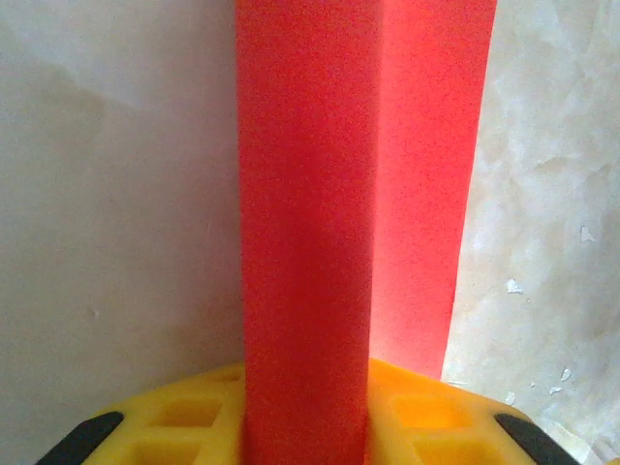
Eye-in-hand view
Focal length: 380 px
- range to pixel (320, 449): 6.4cm.
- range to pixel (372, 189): 5.8cm.
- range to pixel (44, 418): 7.0cm.
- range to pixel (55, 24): 5.8cm.
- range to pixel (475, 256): 12.6cm.
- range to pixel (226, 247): 8.1cm.
